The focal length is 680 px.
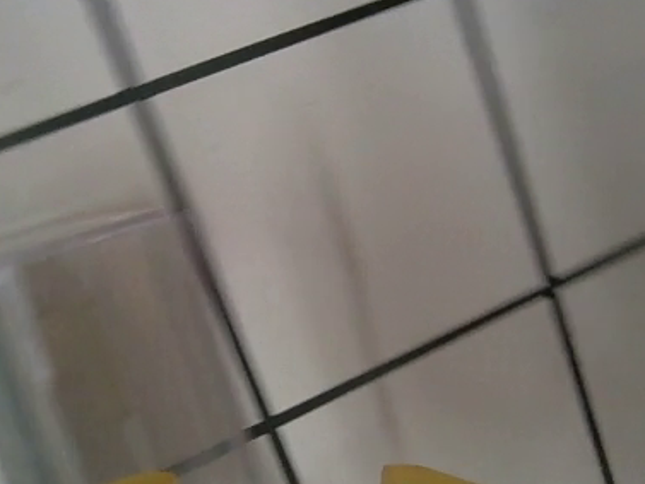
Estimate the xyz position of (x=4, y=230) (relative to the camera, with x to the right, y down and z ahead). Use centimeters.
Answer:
(-8.1, -0.3, 16.6)

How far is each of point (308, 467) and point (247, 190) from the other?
0.083 meters

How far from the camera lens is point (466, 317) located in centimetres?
21.2

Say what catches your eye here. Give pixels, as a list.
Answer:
- clear plastic tray [11, 353]

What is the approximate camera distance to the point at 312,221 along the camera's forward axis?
7.61 inches

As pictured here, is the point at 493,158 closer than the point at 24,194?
No

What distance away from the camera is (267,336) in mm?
191

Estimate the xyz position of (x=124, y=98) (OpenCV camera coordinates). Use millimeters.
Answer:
(-52, -38, 173)

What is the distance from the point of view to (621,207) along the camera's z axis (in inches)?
8.98

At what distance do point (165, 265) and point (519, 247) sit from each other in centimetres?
11.0

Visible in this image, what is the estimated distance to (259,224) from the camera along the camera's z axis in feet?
0.618

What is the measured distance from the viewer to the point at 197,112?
18.0 centimetres

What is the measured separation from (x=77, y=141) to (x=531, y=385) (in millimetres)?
157

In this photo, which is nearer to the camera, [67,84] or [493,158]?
[67,84]

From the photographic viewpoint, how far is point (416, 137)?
202 millimetres

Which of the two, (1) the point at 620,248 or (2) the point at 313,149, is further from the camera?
(1) the point at 620,248

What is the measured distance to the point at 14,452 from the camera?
0.557 ft

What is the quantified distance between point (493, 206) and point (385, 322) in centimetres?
4.9
